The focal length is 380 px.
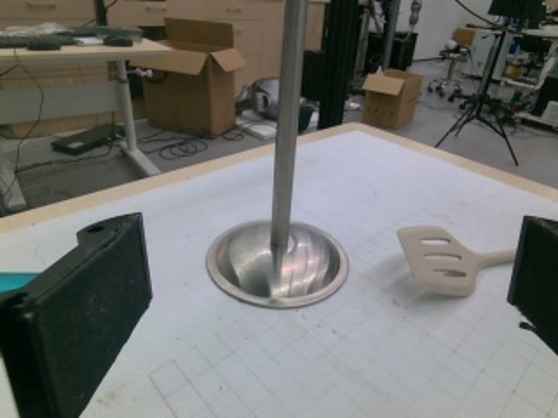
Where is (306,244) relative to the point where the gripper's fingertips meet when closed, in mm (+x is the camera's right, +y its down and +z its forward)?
(17, 32, 308)

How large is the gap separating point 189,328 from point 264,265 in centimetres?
10.1

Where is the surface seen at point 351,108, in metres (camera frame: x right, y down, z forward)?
(0.621, -0.858, 3.221)

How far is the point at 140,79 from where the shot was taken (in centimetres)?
244.3

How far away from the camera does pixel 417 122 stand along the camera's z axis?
306.5cm

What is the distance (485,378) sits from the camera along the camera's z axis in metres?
0.289

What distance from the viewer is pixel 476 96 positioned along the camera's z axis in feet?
9.934

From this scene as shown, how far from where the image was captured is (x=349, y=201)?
52.6 cm

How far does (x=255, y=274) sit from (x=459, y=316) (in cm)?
19.7

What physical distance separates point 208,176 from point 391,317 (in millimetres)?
341

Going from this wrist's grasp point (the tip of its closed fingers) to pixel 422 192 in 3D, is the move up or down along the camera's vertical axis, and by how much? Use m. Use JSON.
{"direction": "up", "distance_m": 0.032}

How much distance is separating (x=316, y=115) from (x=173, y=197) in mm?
2231

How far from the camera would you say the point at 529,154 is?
2.611 meters

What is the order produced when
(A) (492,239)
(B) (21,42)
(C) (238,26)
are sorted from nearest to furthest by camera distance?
(A) (492,239) < (B) (21,42) < (C) (238,26)

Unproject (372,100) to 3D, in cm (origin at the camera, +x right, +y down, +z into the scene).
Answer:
(72.4, -84.4, 290.7)

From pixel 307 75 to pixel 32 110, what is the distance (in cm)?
178.4

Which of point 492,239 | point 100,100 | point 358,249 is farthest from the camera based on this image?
point 100,100

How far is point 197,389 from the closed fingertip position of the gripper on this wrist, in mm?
214

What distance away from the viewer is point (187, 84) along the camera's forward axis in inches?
90.40

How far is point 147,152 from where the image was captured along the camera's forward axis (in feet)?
7.221

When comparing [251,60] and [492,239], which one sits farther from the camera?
[251,60]

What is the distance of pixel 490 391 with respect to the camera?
0.279 meters

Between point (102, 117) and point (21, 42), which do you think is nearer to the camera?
point (21, 42)

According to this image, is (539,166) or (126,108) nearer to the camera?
(126,108)

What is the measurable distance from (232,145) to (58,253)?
200.1cm

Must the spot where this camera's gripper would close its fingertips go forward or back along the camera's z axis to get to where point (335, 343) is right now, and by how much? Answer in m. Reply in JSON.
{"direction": "forward", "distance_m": 0.200}

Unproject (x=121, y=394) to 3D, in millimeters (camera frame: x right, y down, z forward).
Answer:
(-111, 130, 268)
